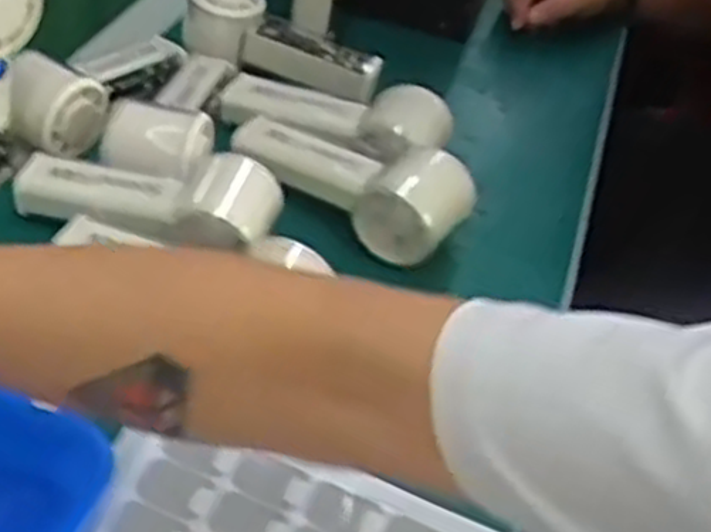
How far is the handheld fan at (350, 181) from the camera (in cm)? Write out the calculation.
Edges: (250, 119), (431, 256)
Actual size ≈ 14.4 cm
Size in the image = √((431 - 250)² + (256 - 119)²) = 227 px
Focal length ≈ 990 px
Distance from the camera = focal length · actual size / size in the image = 990 · 14.4 / 227 = 62.8 cm
